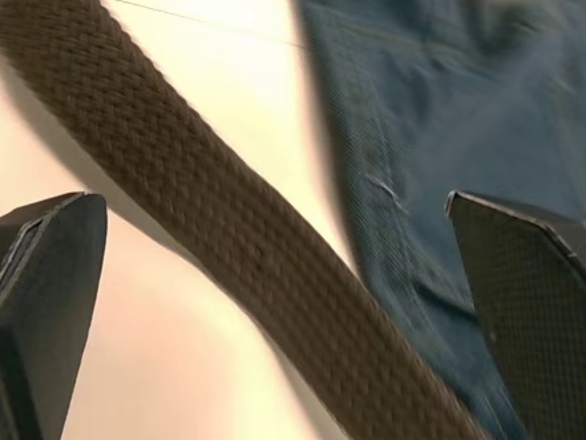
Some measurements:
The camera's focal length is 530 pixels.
- the surface at <411, 432> depth from viewpoint: 15.9 cm
- the surface at <505, 262> depth from viewpoint: 8.6 cm
- the surface at <396, 267> depth from viewpoint: 18.2 cm
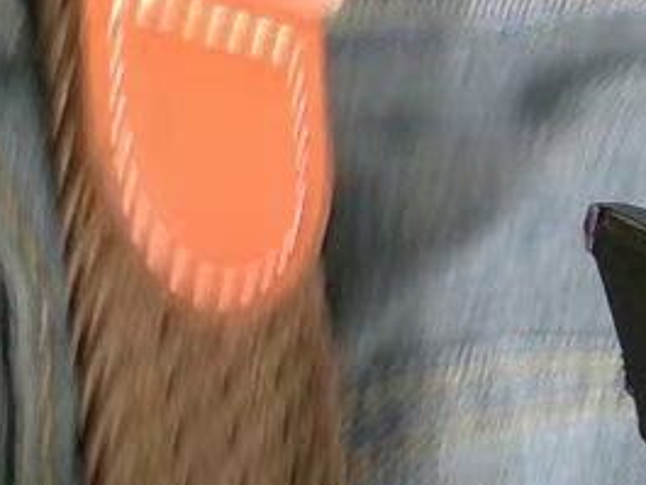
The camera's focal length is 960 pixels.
- the surface at <140, 456> depth from viewpoint: 8.9 cm
- the surface at <247, 430> depth from viewpoint: 9.6 cm
- the surface at <45, 257> depth from viewpoint: 8.6 cm
